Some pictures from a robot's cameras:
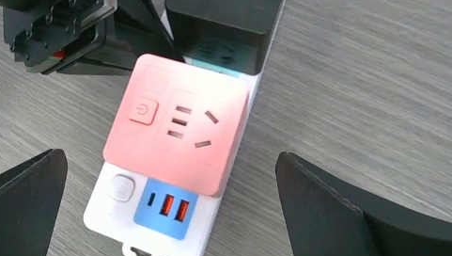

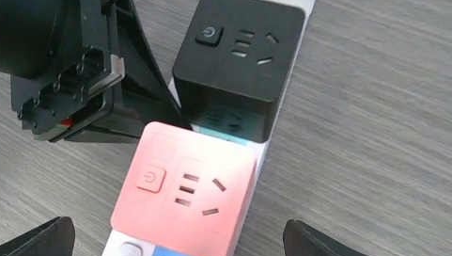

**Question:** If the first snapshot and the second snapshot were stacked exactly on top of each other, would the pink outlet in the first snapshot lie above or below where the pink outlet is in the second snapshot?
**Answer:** Above

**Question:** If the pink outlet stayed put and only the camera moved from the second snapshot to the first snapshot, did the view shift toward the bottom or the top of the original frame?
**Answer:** The bottom

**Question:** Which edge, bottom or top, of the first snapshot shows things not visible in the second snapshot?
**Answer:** Bottom

